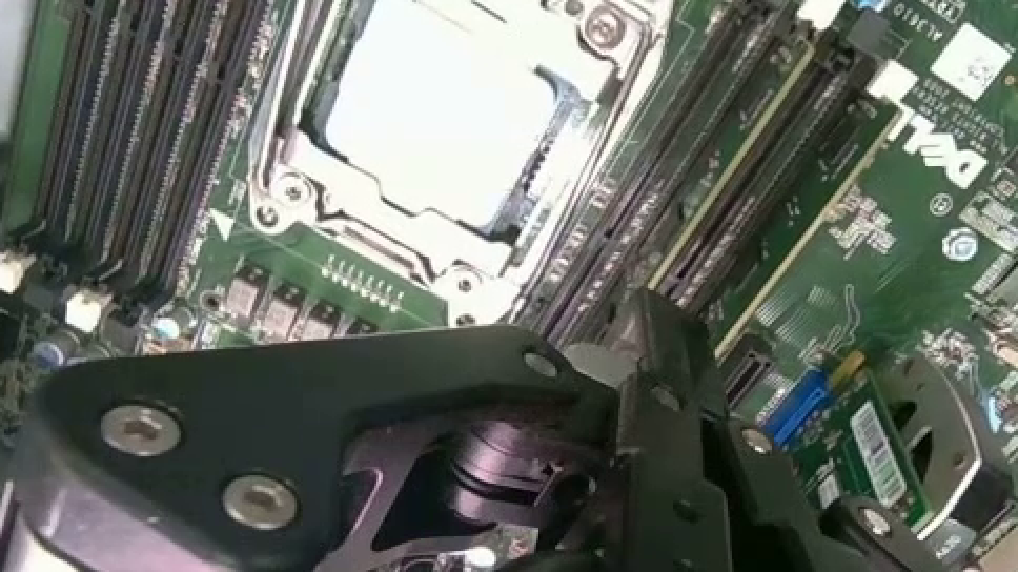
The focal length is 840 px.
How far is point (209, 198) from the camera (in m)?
0.208
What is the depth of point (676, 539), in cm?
9.1
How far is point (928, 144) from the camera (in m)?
0.188
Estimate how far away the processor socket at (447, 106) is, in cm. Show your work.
Real size ≈ 7.7 cm
Endpoints: (277, 52), (603, 156)
Size in the image = √((603 − 277)² + (156 − 52)²) = 342 px
Depth = focal length × real size / size in the image = 840 × 7.7 / 342 = 18.9 cm
